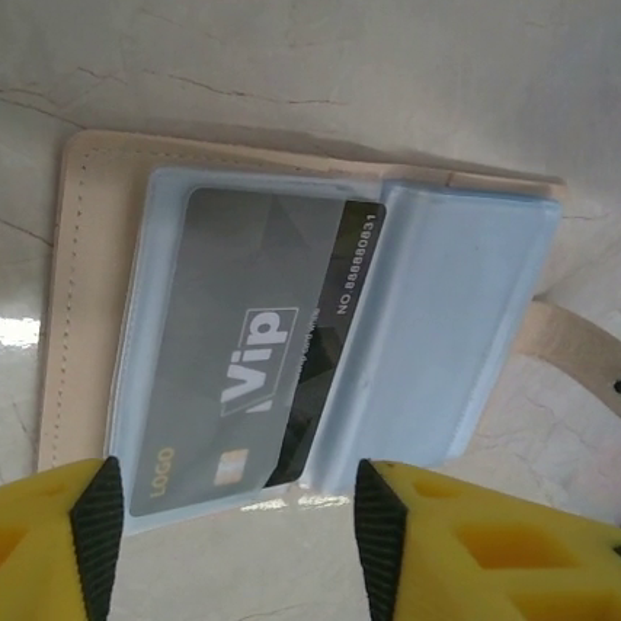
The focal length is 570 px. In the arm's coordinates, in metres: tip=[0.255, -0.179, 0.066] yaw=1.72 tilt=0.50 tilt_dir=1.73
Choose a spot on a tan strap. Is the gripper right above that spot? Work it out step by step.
Tan strap: at (592, 361)
Where the gripper would land: (148, 365)
Offset right in the image ≈ 0.150 m
Offset up in the image ≈ -0.040 m
Image right, in the arm's axes = (cos(yaw), sin(yaw)) = (cos(1.72), sin(1.72)) = (-0.149, 0.989)
Image up, in the arm's axes = (-sin(yaw), cos(yaw)) = (-0.989, -0.149)
Move = offset right × image right + offset up × image up = 0.150 × (-0.149, 0.989) + (-0.040) × (-0.989, -0.149) = (0.017, 0.154) m
New position = tip + move = (0.255, -0.179) + (0.017, 0.154) = (0.272, -0.025) m
Length of the move = √(0.017² + 0.154²) = 0.155 m
Lined up (within 0.02 m)? 0.155 ≥ 0.02, so no
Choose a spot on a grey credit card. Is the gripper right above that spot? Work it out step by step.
Grey credit card: at (250, 345)
Where the gripper would land: (148, 365)
Offset right in the image ≈ 0.025 m
Offset up in the image ≈ -0.002 m
Image right, in the arm's axes = (cos(yaw), sin(yaw)) = (cos(1.72), sin(1.72)) = (-0.149, 0.989)
Image up, in the arm's axes = (-sin(yaw), cos(yaw)) = (-0.989, -0.149)
Move = offset right × image right + offset up × image up = 0.025 × (-0.149, 0.989) + (-0.002) × (-0.989, -0.149) = (-0.002, 0.025) m
New position = tip + move = (0.255, -0.179) + (-0.002, 0.025) = (0.253, -0.154) m
Length of the move = √((-0.002)² + 0.025²) = 0.025 m
Lined up (within 0.02 m)? 0.025 ≥ 0.02, so no
